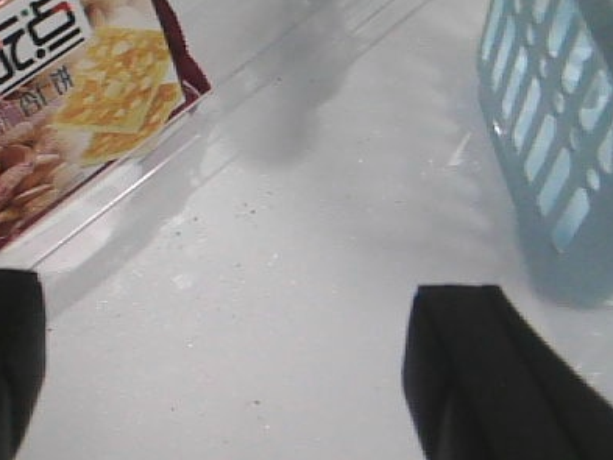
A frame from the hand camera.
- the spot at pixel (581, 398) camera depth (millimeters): 91
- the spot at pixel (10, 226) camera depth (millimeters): 356
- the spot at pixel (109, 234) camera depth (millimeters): 391
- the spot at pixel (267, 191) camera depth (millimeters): 409
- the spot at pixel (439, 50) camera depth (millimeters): 460
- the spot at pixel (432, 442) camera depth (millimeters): 103
